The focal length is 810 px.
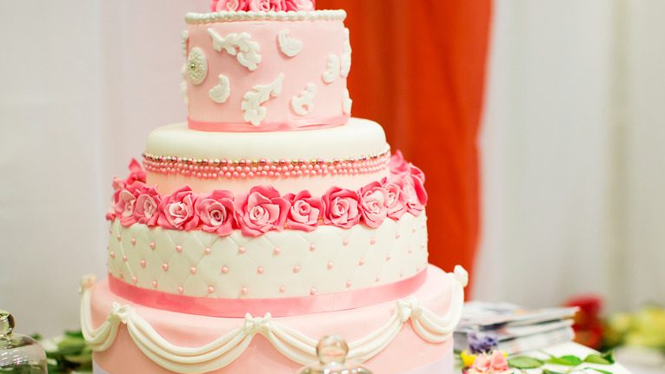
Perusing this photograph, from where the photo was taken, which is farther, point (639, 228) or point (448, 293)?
point (639, 228)

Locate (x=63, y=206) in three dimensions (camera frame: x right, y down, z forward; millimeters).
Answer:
(-989, 74, 3020)

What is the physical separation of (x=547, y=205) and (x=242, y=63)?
2.21 m

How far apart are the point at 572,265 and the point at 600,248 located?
160mm

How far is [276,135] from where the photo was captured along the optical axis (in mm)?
2136

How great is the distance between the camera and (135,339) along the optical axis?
6.94 ft

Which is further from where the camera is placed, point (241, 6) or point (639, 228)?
point (639, 228)

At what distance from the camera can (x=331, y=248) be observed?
2078 mm

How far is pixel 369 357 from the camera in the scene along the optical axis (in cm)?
209

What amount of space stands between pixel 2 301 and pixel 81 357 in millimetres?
471

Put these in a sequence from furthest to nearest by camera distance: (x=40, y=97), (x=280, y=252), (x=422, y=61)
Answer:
(x=422, y=61), (x=40, y=97), (x=280, y=252)

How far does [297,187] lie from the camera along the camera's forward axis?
6.96 feet

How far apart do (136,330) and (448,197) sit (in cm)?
185

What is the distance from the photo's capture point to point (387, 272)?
218 cm

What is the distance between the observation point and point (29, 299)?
9.88ft

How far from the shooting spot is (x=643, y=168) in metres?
3.94

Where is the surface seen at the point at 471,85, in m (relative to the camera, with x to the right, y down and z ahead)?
(0.61, -0.45, 3.59)

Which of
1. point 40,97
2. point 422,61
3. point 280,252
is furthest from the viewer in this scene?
point 422,61

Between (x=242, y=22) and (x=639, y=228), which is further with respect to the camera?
(x=639, y=228)

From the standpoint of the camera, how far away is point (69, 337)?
2.92 meters

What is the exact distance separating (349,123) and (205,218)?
572 mm

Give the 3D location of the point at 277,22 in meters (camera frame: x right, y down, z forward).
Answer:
(-0.15, -0.44, 2.18)

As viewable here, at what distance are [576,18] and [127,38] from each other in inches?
81.1
